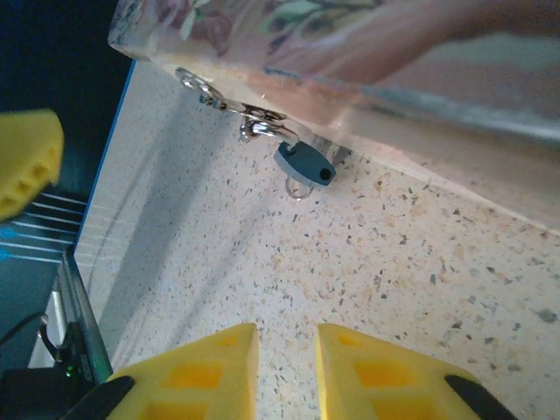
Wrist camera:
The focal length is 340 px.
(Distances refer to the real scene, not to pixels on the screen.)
> dist pixel (419, 367) to pixel (456, 250)?
53 millimetres
> Say the depth of the padlock at (304, 163).
144 millimetres
> Hey, which is nearer the camera, pixel (546, 327) or pixel (456, 250)?
Pixel (546, 327)
> How far do you reckon the padlock at (304, 163) is from pixel (250, 150)?
77 millimetres
> How much distance separates the camera from pixel (65, 145)?
558 millimetres
> For this photo, is pixel (250, 150) or pixel (100, 25) closer to the camera?
Pixel (250, 150)
> What's the camera's distance to pixel (419, 367)?
67 millimetres
